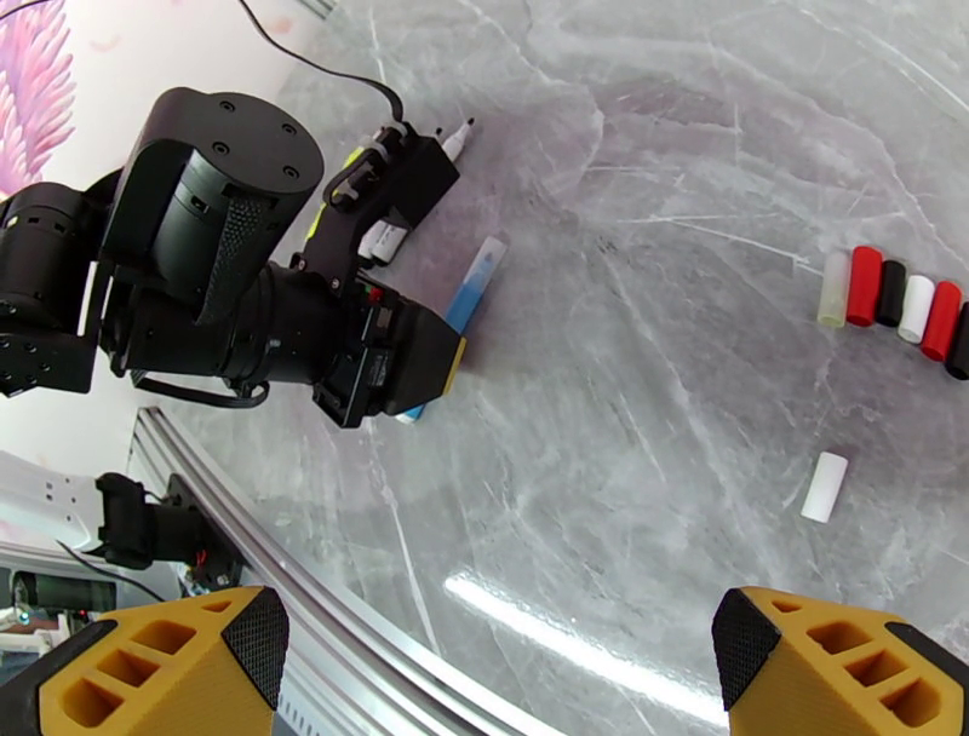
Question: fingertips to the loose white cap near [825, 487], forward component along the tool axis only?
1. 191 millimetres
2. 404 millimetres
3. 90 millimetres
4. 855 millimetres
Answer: 3. 90 millimetres

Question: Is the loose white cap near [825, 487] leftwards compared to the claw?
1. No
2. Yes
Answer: 1. No

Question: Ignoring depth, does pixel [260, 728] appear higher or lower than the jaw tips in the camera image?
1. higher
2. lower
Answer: 2. lower

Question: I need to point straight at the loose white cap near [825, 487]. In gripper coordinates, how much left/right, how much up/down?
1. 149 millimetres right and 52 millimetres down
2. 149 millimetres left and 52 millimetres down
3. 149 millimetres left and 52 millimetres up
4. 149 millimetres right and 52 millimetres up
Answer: 1. 149 millimetres right and 52 millimetres down

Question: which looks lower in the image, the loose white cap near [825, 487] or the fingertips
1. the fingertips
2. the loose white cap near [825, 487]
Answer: 1. the fingertips

